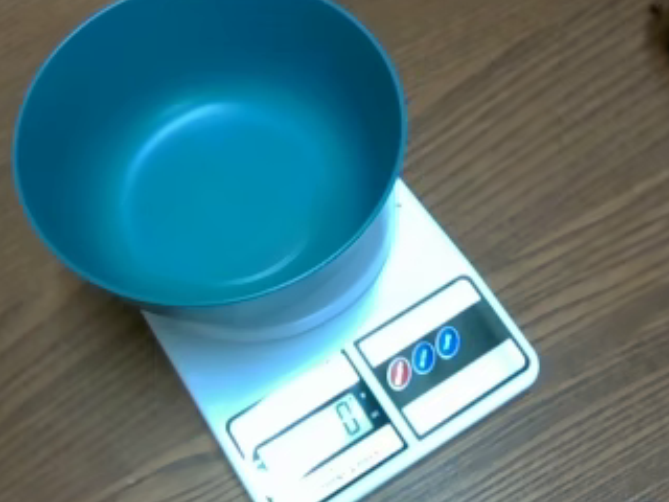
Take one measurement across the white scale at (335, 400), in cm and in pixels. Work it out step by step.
Real span: about 15.2 cm
Opposite edges: (213, 432), (477, 274)
Apparent span = sqrt((477 - 213)^2 + (432 - 274)^2) = 308 px
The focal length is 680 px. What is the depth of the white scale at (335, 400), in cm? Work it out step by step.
Depth = focal length * real span / apparent span = 680 * 15.2 / 308 = 33.6 cm
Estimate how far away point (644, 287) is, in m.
0.35
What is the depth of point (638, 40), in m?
0.42
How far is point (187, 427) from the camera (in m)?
0.34
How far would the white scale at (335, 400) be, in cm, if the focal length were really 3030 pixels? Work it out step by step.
Depth = focal length * real span / apparent span = 3030 * 15.2 / 308 = 149.5 cm
